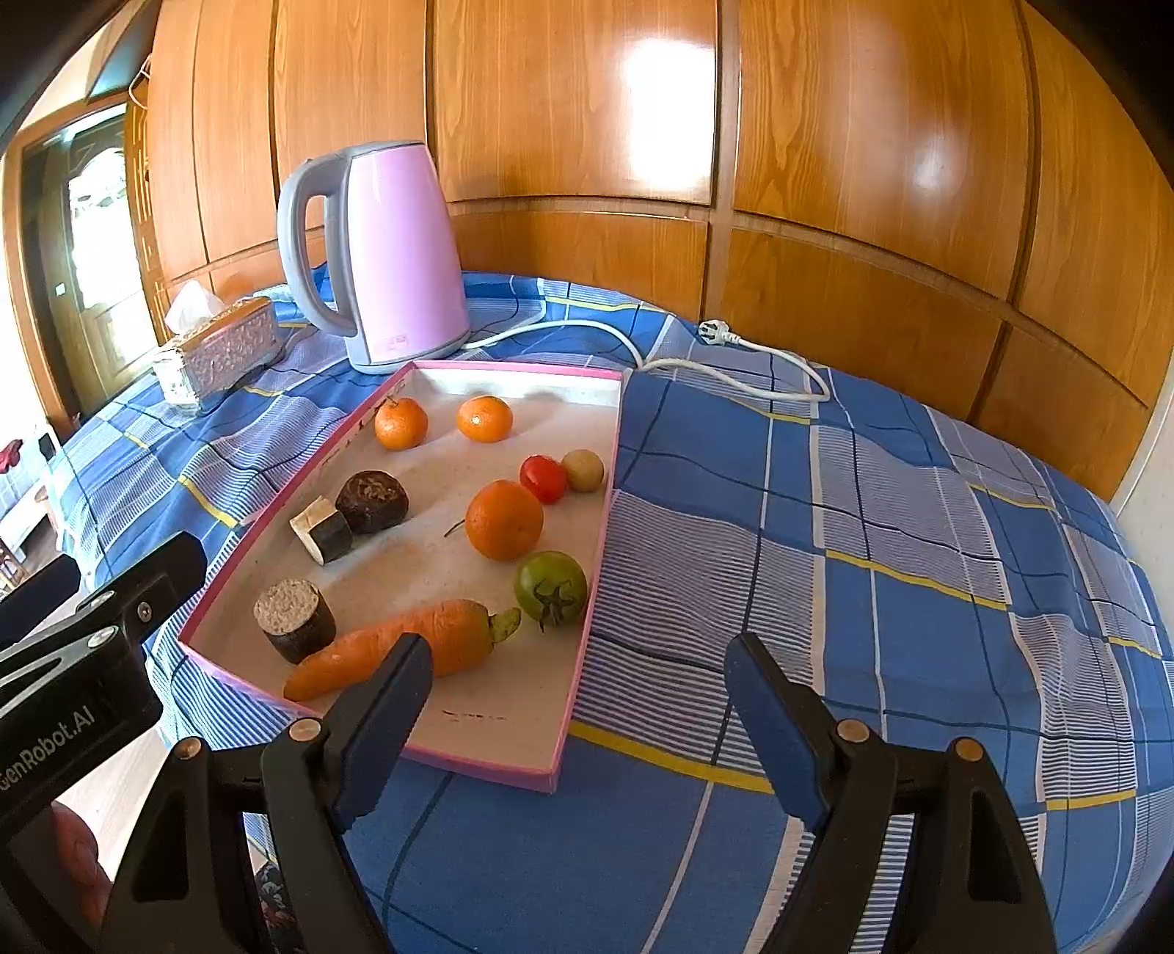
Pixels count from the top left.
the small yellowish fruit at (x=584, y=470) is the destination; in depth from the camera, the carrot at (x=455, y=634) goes farther
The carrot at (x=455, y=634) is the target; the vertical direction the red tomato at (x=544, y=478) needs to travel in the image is down.
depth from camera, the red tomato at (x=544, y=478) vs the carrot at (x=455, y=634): farther
